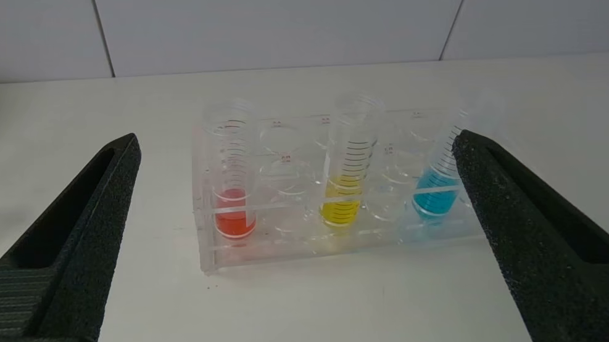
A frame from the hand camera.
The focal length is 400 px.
**In this photo, does the red-liquid tube at x=234, y=198 lie less than 0.4 m from the point the shot was taken from? True or false?**
True

**Any idea how far the red-liquid tube at x=234, y=198 is from the yellow-pigment test tube at x=348, y=185? Tell me briefly.**
About 0.079 m, straight-line.

**So how far away from us is the yellow-pigment test tube at x=348, y=185 in this picture? Answer in a sentence.**
It's about 0.278 m away.

**At what distance from the camera does the surface at x=107, y=189 appear? Tell me briefly.**
About 0.090 m from the camera.

**Can you tell how much farther the camera is from the surface at x=85, y=34 than from the surface at x=440, y=240? Answer in a sentence.**
My estimate is 0.056 m.

**How far does the camera sit from the surface at x=381, y=73? Answer in a sentence.**
It's roughly 0.492 m from the lens.

